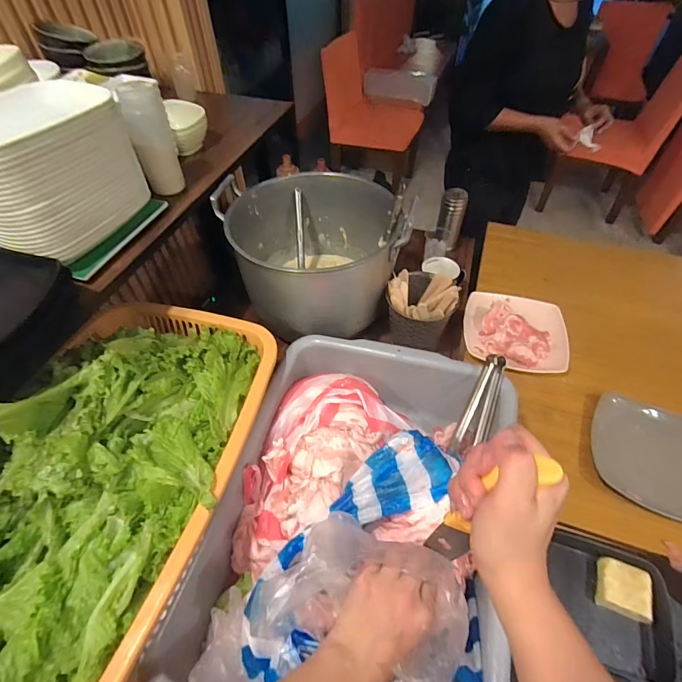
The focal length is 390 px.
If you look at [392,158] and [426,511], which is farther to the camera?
[392,158]

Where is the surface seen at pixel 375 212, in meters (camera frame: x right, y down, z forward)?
(0.078, -0.290, 0.885)

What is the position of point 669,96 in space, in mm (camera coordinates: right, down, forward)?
(1483, -1102, 1780)

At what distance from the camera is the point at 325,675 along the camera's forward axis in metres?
0.320

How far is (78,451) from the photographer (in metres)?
0.440

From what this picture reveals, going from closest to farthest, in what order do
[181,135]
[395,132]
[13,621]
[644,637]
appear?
[13,621] → [644,637] → [181,135] → [395,132]

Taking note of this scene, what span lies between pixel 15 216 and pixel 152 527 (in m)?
0.415

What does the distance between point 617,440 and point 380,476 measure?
46.4 centimetres

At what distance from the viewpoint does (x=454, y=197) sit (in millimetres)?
956

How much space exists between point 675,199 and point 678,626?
2110mm

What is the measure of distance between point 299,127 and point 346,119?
0.358m

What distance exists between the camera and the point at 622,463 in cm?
65.9

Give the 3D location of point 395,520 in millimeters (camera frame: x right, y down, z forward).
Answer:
(67, 225, 486)

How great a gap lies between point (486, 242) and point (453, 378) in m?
0.592

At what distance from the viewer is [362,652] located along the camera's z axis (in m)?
0.348

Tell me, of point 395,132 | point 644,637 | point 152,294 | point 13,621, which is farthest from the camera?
point 395,132

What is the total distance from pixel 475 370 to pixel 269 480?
35.8 cm

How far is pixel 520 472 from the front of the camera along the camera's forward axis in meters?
0.267

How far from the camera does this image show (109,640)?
0.381 metres

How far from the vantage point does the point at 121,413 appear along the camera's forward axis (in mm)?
501

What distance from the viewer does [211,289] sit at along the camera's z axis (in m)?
1.488

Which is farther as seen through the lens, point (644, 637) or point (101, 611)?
point (644, 637)

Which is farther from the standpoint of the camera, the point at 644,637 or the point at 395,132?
the point at 395,132
